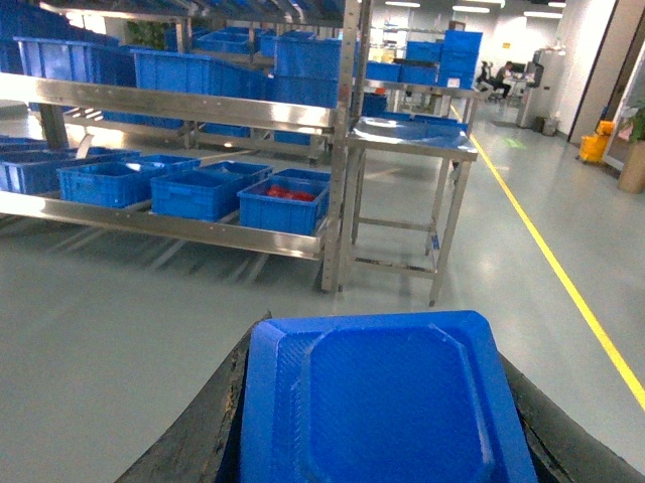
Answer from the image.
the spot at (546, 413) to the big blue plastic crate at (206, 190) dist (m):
1.90
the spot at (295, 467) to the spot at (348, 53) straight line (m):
1.67
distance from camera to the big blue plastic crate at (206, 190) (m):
1.84
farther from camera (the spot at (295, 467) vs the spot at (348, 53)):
spot at (348, 53)
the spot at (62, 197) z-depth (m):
1.91
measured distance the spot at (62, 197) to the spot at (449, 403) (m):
2.26
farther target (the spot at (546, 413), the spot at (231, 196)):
spot at (231, 196)
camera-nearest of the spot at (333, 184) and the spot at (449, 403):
spot at (449, 403)
